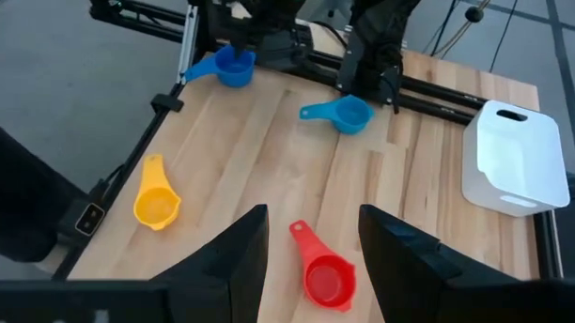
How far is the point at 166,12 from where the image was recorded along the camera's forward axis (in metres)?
0.703

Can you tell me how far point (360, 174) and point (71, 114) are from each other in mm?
1597

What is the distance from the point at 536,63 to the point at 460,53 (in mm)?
568

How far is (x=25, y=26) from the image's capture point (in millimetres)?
1805

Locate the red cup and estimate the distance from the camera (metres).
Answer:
(325, 270), 0.471 metres

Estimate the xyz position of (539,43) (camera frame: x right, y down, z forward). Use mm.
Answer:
(1923, -898, 2290)

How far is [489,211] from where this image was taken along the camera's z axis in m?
0.563

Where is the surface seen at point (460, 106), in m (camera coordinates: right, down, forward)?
(0.388, -0.123, 0.675)

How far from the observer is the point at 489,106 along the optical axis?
0.587 meters

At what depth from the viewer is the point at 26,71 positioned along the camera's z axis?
5.398 ft

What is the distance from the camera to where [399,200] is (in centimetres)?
55.7

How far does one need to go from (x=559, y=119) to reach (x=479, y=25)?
36.01 inches

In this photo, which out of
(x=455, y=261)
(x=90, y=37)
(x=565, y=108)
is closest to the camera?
(x=455, y=261)

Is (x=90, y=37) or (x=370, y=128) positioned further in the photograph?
(x=90, y=37)

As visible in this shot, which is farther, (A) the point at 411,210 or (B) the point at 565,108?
(B) the point at 565,108

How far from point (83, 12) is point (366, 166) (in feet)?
7.169

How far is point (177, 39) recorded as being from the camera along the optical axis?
69.6 cm

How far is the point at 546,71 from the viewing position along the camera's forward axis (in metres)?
2.135
